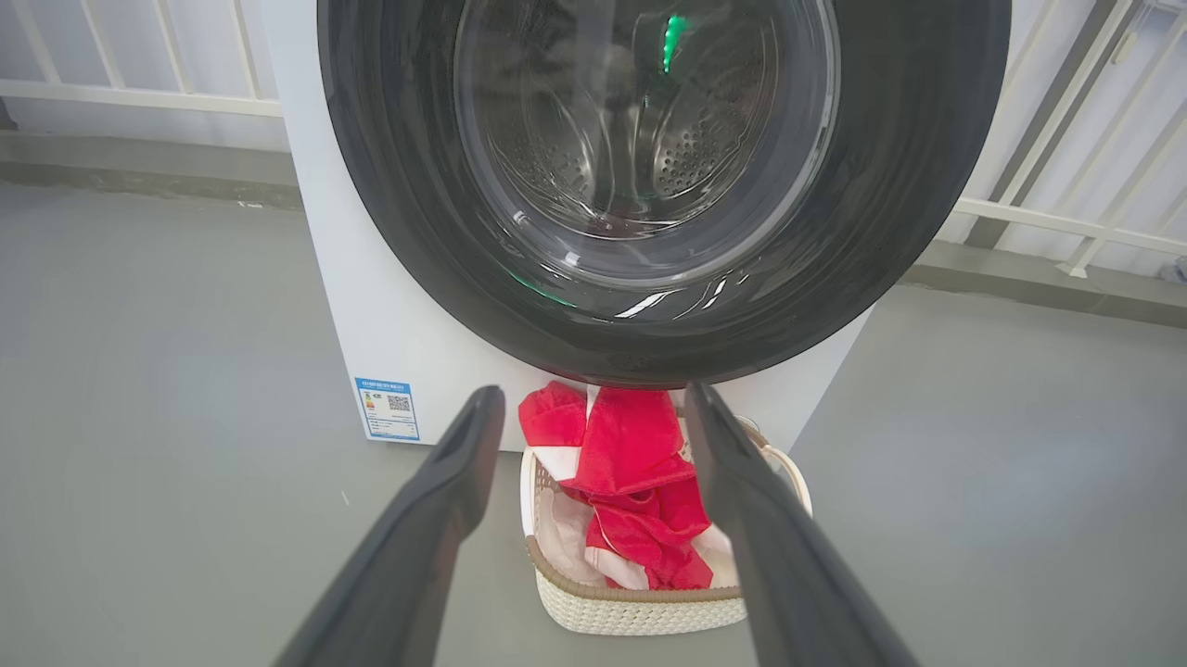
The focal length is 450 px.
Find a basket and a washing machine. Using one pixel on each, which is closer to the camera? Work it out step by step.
Basket: at (591, 610), depth ≈ 41.4 cm
Washing machine: at (632, 186), depth ≈ 46.0 cm
Depths: 41.4 < 46.0
Closer to the camera: basket
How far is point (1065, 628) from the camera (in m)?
0.564
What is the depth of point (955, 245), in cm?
153.5
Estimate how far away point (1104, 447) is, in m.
0.878
